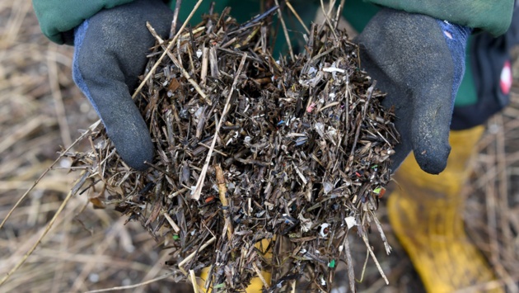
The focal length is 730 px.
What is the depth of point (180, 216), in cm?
59.2
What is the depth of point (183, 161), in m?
0.59
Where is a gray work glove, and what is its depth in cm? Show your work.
Location: (416, 79)
Opposite edges: (403, 11), (432, 173)
Size in the image = √((432 − 403)² + (173 − 11)²) = 165 px
True size ≈ 13.5 cm
Distance from the camera = focal length × true size / size in the image = 730 × 13.5 / 165 = 59.7 cm
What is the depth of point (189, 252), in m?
0.60
